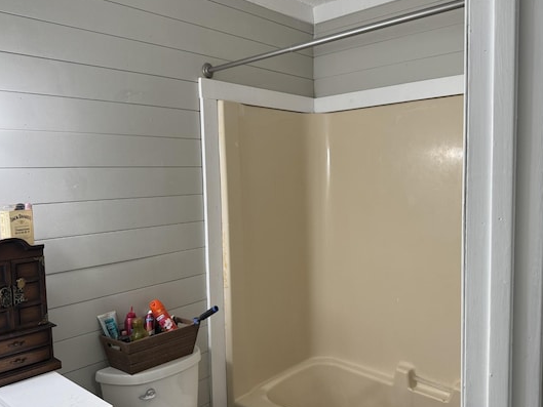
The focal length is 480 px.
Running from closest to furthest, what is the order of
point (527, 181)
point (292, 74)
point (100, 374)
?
1. point (527, 181)
2. point (100, 374)
3. point (292, 74)

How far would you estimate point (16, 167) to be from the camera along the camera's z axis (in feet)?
5.46

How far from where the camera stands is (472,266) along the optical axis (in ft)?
2.17

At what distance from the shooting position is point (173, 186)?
211cm

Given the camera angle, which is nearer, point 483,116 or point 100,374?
point 483,116

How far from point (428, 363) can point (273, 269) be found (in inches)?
36.0

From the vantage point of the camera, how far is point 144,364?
1787 mm

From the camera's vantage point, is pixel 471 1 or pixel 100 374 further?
pixel 100 374

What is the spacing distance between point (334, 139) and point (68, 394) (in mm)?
1824

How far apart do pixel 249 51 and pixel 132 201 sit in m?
0.99

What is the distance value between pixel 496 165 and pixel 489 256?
12 centimetres

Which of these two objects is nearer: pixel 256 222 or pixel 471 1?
pixel 471 1

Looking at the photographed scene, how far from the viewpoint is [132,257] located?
1.98 m

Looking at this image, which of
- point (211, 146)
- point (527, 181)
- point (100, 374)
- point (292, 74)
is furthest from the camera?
point (292, 74)

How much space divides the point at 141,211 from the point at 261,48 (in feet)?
3.54

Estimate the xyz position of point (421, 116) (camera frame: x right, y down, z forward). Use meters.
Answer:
(0.73, -0.43, 2.34)

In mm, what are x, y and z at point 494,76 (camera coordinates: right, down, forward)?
(291, -166, 622)

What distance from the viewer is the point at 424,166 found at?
92.3 inches

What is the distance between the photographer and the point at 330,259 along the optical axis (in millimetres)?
2731

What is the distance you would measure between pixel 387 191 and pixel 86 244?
147 cm

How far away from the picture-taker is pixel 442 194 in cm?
229

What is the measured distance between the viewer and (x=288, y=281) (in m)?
2.63

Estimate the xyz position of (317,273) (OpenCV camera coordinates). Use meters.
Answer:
(0.27, 0.40, 2.77)
